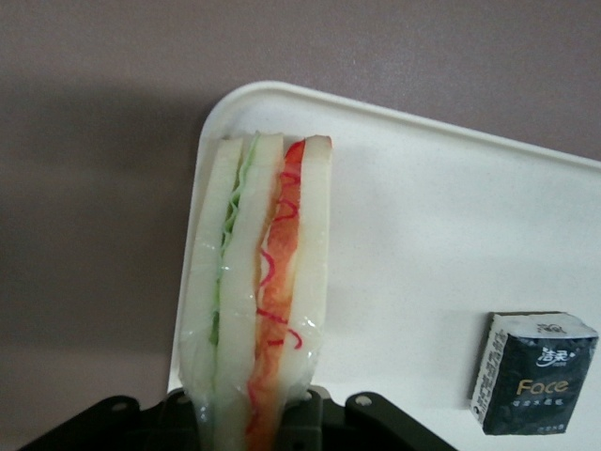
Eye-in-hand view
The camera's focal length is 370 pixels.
(1) How much is the distance from pixel (141,30) to pixel (485,128), in centimetres? Roughly is fine.
Solution: 18
(2) Find the distance between pixel (347,115) and pixel (222,288). Give it in centimetres. Roughly is fine.
Solution: 11
(3) i need the depth for pixel (24,178)
Give it in centimetres. Roughly is fine.
Solution: 18
(4) Distance of pixel (24,178) relative to pixel (76,100), in centimetres? Roughly is fine.
Solution: 5
(5) the camera and pixel (342,389) less than 12 centimeters apart?
Solution: No
(6) i need the depth for pixel (141,30)
Give it in centimetres. Roughly is fine.
Solution: 17
(7) Which is the far one, pixel (222,288) or pixel (76,100)?
Solution: pixel (76,100)
